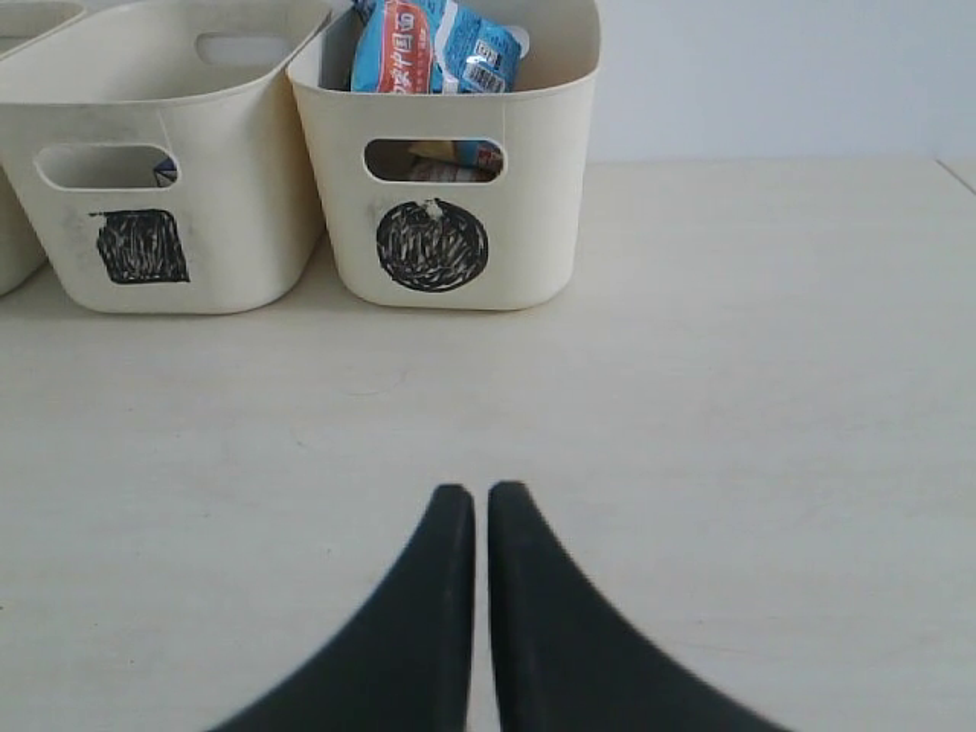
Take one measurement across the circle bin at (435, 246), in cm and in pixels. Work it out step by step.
Physical span ≈ 15.6 cm
Edge pixels: (311, 154), (586, 154)
Apparent span = 586 - 311 = 275 px
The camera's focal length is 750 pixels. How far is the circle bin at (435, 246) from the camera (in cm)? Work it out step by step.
Distance from the camera = focal length · physical span / apparent span = 750 · 15.6 / 275 = 42.5 cm
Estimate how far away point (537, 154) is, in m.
0.405
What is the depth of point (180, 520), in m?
0.348
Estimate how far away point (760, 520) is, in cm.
33.9
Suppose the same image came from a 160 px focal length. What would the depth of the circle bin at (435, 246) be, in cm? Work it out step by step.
Distance from the camera = focal length · physical span / apparent span = 160 · 15.6 / 275 = 9.1 cm
